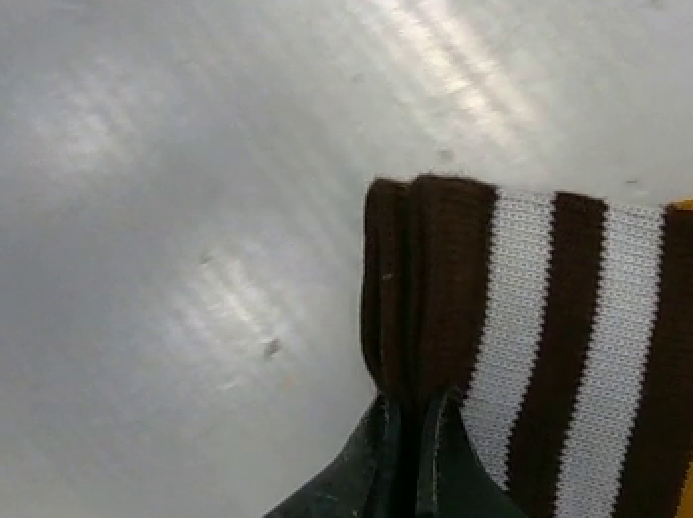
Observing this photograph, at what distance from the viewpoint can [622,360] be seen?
139mm

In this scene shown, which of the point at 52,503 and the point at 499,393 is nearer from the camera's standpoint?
the point at 499,393

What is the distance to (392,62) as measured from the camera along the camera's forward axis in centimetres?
15.1

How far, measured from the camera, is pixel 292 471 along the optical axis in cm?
15.5

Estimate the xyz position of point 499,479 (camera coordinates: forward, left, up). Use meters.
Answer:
(0.142, -0.029, -0.041)

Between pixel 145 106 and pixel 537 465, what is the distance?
0.10 meters

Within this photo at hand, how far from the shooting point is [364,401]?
153mm

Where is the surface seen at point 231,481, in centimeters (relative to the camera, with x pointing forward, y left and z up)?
(15.7, 2.3, -4.5)

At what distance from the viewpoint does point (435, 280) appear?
0.464ft

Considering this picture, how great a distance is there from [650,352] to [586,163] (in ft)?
0.12

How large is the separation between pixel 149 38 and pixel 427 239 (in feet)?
0.22

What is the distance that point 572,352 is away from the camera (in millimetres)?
140

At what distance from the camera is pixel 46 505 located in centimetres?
16.3

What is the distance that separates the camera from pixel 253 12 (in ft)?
0.51

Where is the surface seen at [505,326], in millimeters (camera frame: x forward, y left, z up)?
(142, -29, -12)

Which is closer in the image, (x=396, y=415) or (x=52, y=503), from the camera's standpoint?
(x=396, y=415)

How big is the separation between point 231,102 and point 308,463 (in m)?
0.07

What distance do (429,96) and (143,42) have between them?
56mm

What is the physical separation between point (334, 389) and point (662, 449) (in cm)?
6.4

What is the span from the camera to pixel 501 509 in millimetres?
88

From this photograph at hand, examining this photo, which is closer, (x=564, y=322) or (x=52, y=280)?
(x=564, y=322)
